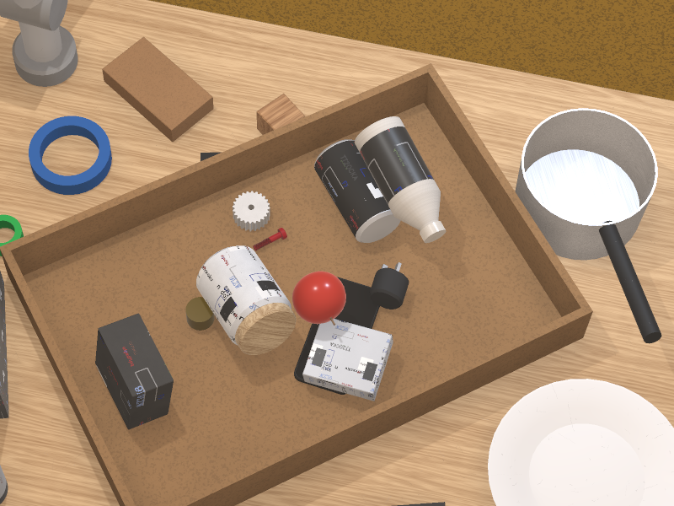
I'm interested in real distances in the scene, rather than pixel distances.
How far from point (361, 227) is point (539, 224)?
0.223 meters

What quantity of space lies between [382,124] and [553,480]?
478 millimetres

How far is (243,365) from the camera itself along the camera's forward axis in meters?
2.078

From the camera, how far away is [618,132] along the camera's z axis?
2175 millimetres

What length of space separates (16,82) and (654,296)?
2.888 feet

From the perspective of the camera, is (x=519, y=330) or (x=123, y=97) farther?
(x=123, y=97)

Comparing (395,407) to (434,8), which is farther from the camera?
(434,8)

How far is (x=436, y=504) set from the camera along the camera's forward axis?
197.9 centimetres

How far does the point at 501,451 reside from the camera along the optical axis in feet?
6.628

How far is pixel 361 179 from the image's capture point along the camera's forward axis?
6.988ft

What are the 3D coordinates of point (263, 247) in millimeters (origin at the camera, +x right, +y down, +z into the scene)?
(-93, -7, 2155)

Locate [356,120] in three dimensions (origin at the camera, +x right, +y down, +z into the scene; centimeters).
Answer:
(2.6, -17.2, 221.4)

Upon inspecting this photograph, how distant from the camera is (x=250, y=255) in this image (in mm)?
2056

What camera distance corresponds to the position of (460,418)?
2.057m

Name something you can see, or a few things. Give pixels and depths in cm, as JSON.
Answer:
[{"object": "can", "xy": [355, 191], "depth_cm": 212.4}, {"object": "box", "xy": [348, 358], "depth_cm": 203.9}]

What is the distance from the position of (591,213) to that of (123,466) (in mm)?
678

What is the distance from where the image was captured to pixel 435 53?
2414mm
